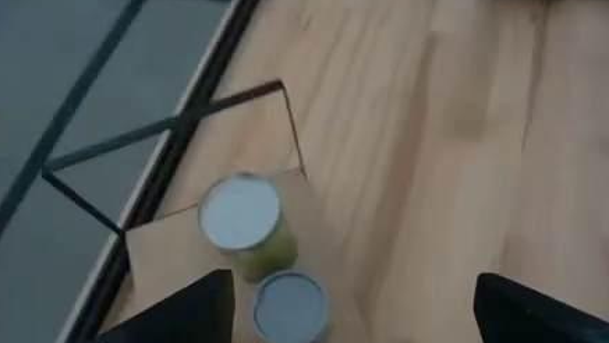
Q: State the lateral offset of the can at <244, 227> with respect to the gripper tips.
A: 70 mm to the left
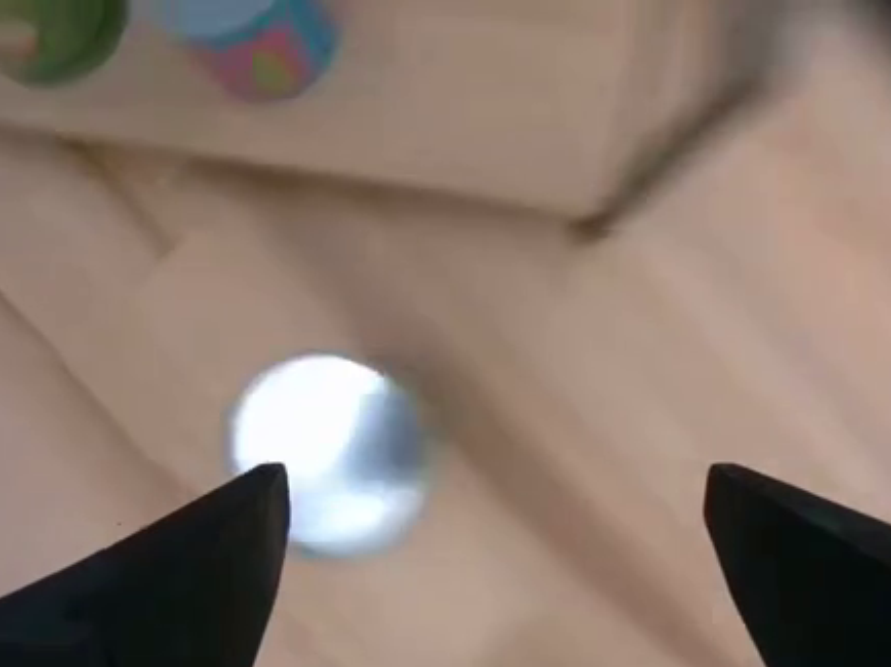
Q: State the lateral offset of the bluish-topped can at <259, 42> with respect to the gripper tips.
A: 75 mm to the left
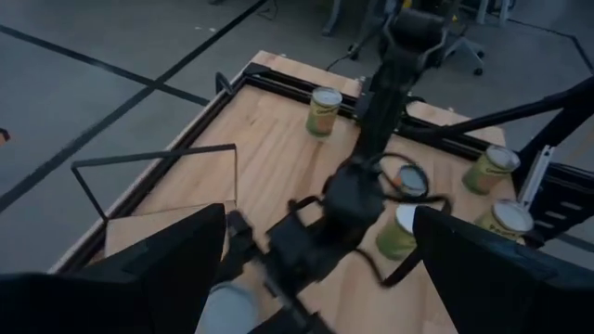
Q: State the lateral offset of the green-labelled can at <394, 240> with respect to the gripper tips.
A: 152 mm to the right
